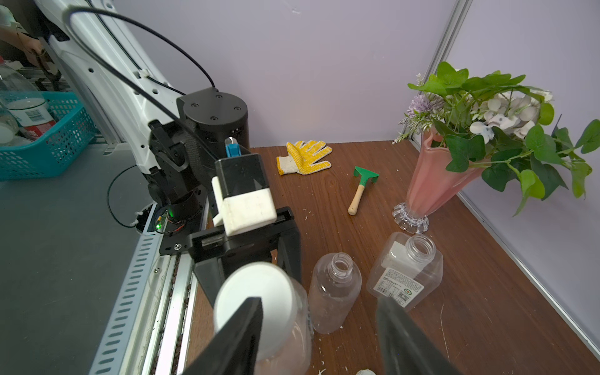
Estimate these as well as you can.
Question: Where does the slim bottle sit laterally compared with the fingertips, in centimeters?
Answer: right: 3.0 centimetres

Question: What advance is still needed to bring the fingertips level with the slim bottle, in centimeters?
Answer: approximately 13.3 centimetres

